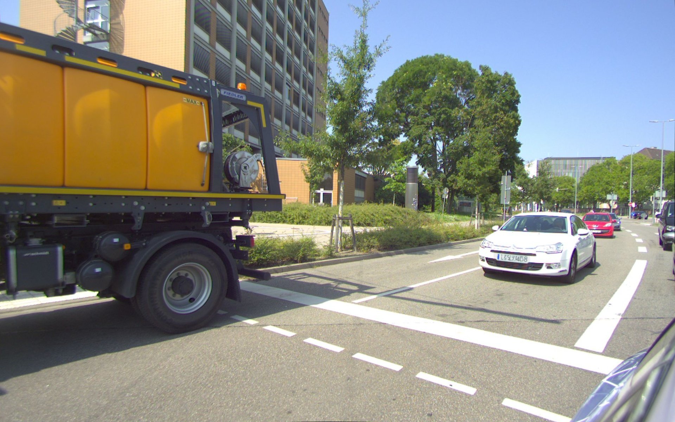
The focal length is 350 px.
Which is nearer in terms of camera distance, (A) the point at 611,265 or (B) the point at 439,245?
(A) the point at 611,265

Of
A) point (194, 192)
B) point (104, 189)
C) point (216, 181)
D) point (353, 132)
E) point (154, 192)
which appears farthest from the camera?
point (353, 132)

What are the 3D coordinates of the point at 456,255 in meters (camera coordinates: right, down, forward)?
(3.98, 1.49, 11.20)

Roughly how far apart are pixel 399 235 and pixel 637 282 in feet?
21.5

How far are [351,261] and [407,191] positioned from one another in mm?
17432

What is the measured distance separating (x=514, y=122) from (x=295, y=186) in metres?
22.8

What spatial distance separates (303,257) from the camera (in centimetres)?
924

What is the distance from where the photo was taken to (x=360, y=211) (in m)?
22.9

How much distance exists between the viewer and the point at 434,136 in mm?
40338

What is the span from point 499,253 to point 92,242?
23.6 feet

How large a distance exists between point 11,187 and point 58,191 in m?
0.33

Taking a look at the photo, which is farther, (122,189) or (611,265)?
(611,265)

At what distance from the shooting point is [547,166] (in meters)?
37.5

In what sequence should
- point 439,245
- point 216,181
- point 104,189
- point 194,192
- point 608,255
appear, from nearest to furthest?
point 104,189 → point 194,192 → point 216,181 → point 608,255 → point 439,245

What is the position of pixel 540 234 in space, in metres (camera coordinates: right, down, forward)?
(4.42, 0.55, 7.44)

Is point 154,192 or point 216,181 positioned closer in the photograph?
point 154,192

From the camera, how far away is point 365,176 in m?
42.1

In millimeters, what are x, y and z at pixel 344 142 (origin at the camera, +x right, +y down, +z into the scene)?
(351, -1837, 10342)

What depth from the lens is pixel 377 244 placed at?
38.8 feet

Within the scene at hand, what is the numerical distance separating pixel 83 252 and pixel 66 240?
0.65ft

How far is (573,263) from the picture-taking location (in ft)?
23.3

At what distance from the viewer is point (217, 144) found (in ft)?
21.5

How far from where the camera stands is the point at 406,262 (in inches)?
378
